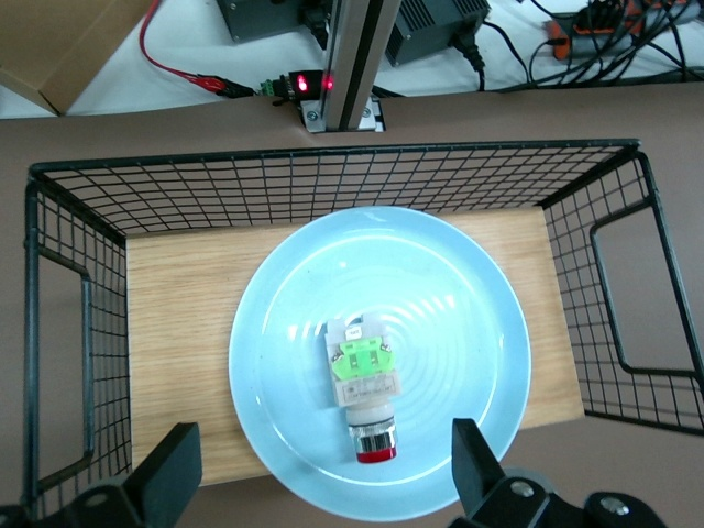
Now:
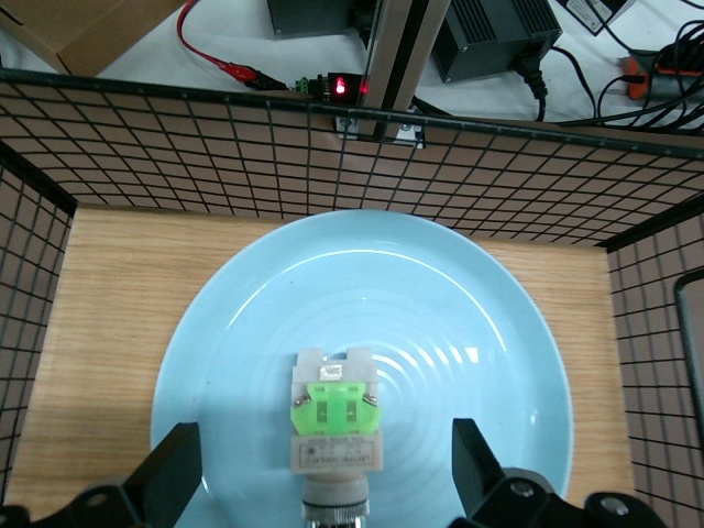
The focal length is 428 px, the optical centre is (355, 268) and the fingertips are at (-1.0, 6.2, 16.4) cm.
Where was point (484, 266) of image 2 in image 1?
[453, 237]
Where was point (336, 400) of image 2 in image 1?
[362, 352]
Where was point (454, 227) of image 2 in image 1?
[426, 208]
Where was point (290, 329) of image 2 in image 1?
[314, 306]
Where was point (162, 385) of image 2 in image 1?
[232, 363]
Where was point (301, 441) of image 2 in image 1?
[343, 384]
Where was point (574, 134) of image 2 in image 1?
[504, 141]
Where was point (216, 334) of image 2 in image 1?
[260, 320]
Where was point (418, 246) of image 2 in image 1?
[400, 229]
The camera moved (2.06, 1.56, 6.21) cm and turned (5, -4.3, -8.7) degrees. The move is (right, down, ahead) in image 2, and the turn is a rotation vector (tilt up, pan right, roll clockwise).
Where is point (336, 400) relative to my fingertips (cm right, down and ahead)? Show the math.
Match in image 1: (362, 352)
Lens distortion: small
Corrected for the turn = (362, 352) rotated by (-5, 4.3, 8.7) degrees = (379, 394)
Parallax in x = 379 − 336 = 43 px
Pixels from centre = 379 − 355 = 24 px
Depth = (focal length × move right − pixels from centre × move ahead) / parallax = (428 × 2.06 − 24 × 6.21) / 43 = (881.68 − 149.04) / 43 = 732.64 / 43 = 17.0 cm
Right of the camera = (x − centre x) × depth / focal length = (336 − 355) × 17.0 / 428 = -0.8 cm
Down from the camera = (y − centre y) × depth / focal length = (400 − 268) × 17.0 / 428 = 5.2 cm
Offset = (right, down, depth) − fingertips = (-0.8, 5.2, 17.0) − (-1.0, 6.2, 16.4) = (0.2, -1.0, 0.6) cm
If I closed now, would that point be between the fingertips? maybe
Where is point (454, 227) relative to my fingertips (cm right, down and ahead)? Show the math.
Match in image 1: (426, 208)
Lens distortion: small
Corrected for the turn = (426, 208) rotated by (-5, 4.3, 8.7) degrees = (464, 259)
Parallax in y = 259 − 227 = 32 px
Pixels from centre = 259 − 268 = -9 px
Depth = (focal length × move down − pixels from centre × move ahead) / parallax = (428 × 1.56 − (-9) × 6.21) / 32 = (667.68 − (-55.89)) / 32 = 723.57 / 32 = 22.6 cm
Right of the camera = (x − centre x) × depth / focal length = (454 − 355) × 22.6 / 428 = 5.2 cm
Down from the camera = (y − centre y) × depth / focal length = (227 − 268) × 22.6 / 428 = -2.2 cm
Offset = (right, down, depth) − fingertips = (5.2, -2.2, 22.6) − (-1.0, 6.2, 16.4) = (6.2, -8.4, 6.2) cm
If I closed now, would that point be between the fingertips? no
